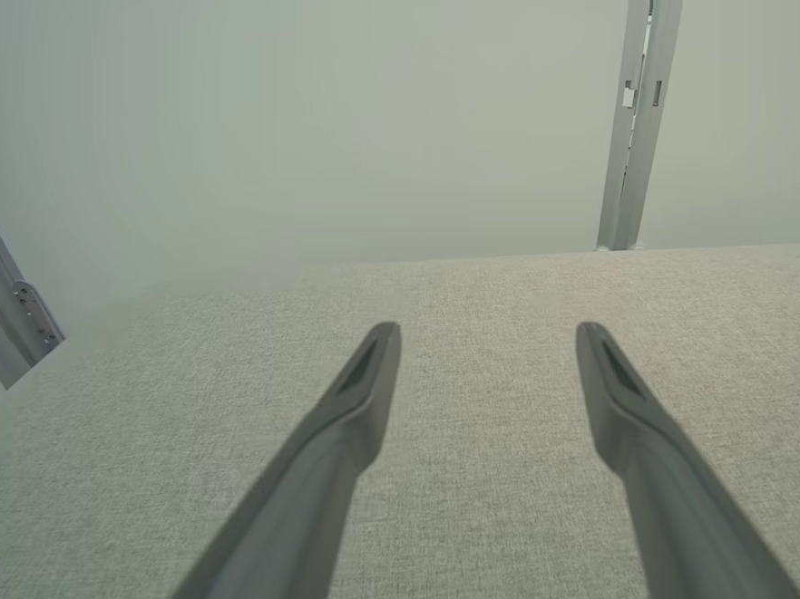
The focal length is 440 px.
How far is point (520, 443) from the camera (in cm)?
23.5
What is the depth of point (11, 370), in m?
0.638
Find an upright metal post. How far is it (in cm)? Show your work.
Position in the image: (637, 128)
Edges: (614, 120), (659, 127)
Apparent size = √((659 - 614)² + (127 - 120)²) = 46 px
Real size ≈ 7.2 cm
Depth = focal length × real size / apparent size = 440 × 7.2 / 46 = 68.9 cm
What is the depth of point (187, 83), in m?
0.592
